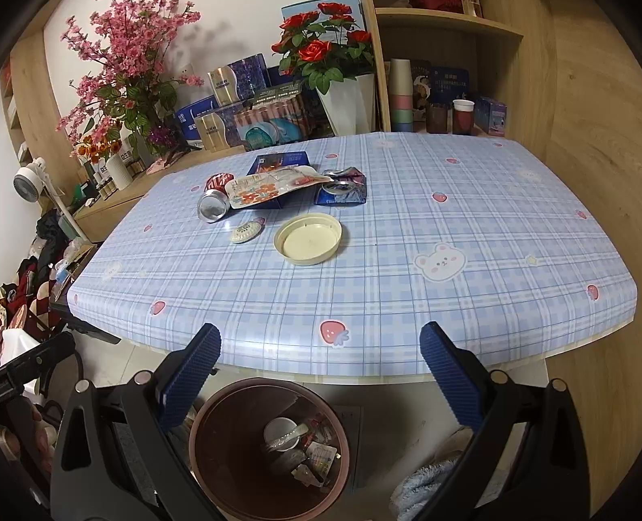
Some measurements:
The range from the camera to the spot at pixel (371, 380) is 21.9 cm.
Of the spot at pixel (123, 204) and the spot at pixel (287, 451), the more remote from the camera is the spot at pixel (123, 204).
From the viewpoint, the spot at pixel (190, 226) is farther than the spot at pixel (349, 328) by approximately 19.7 cm.
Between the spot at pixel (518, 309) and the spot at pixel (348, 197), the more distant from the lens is the spot at pixel (348, 197).
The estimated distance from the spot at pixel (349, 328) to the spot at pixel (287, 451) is 42.0 cm.
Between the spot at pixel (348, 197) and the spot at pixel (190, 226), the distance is 30.5 cm.
